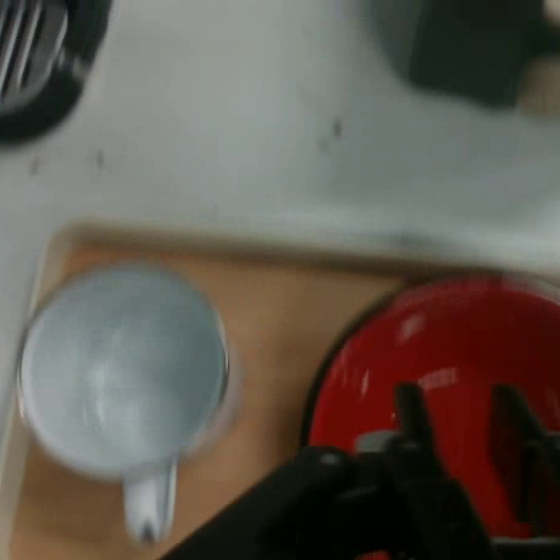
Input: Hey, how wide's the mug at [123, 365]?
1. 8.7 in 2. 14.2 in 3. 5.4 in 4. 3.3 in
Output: 4. 3.3 in
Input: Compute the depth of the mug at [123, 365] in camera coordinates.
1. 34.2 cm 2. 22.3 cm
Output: 1. 34.2 cm
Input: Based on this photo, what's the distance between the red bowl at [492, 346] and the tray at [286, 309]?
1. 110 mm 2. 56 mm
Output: 1. 110 mm
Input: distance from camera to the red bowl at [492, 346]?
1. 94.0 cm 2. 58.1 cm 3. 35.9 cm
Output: 3. 35.9 cm
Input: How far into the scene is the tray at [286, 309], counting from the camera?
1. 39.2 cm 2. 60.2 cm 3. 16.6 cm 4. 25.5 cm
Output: 1. 39.2 cm
